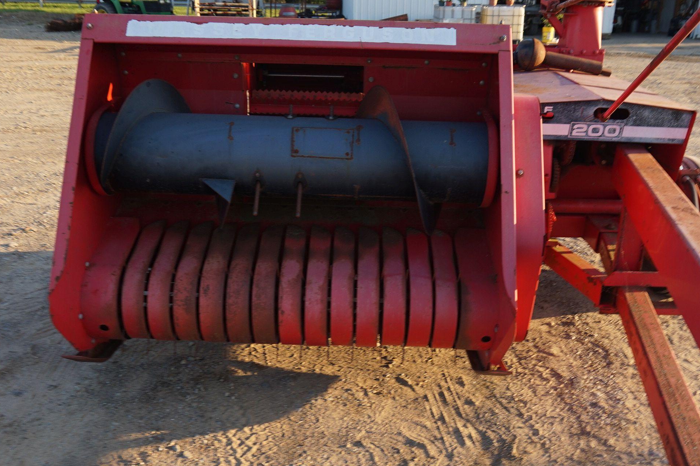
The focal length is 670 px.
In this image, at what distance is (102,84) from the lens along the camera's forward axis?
288 centimetres

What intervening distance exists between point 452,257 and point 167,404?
138 cm

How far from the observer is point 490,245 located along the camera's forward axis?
283 centimetres

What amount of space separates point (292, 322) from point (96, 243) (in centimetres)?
90

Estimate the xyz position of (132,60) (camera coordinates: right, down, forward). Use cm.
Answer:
(-96, -76, 303)

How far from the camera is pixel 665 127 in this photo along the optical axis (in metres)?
3.10

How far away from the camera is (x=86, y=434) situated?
2670 mm

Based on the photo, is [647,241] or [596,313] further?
[596,313]

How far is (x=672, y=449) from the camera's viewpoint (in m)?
1.84

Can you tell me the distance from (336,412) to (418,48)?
1.52 m

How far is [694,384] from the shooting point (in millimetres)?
3109

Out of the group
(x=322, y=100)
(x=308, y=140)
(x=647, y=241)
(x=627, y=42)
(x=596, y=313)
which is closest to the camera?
(x=647, y=241)

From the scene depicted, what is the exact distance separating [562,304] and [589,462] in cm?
151

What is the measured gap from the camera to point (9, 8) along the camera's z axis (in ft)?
69.4

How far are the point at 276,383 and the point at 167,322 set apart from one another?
606mm

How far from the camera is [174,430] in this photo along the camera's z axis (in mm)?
2700

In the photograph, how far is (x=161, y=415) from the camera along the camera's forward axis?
2796mm

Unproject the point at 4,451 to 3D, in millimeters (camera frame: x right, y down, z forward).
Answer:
(-1330, 844, 2559)

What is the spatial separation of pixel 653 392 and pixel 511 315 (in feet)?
2.02

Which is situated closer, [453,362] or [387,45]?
[387,45]

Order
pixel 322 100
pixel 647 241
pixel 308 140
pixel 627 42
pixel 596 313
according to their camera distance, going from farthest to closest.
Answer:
pixel 627 42 → pixel 596 313 → pixel 322 100 → pixel 308 140 → pixel 647 241

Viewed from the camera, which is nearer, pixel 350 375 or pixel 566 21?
pixel 350 375

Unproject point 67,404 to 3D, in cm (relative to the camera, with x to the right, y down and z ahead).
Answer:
(-122, 74, 287)
